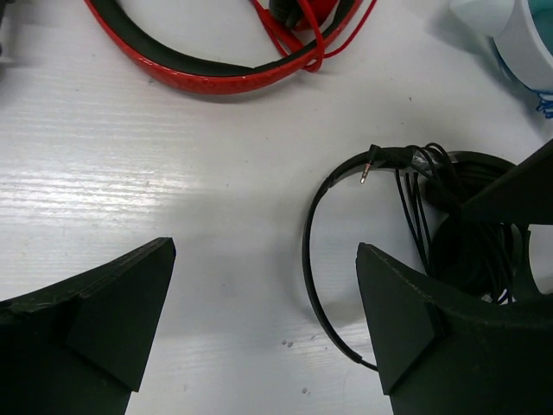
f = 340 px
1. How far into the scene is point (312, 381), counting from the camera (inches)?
10.3 inches
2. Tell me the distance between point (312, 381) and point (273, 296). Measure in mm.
75 millimeters
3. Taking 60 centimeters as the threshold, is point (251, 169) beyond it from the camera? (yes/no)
no
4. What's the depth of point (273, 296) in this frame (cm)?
25.2 centimeters
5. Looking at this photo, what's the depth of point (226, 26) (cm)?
24.2 centimeters
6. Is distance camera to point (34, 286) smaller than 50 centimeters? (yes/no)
yes
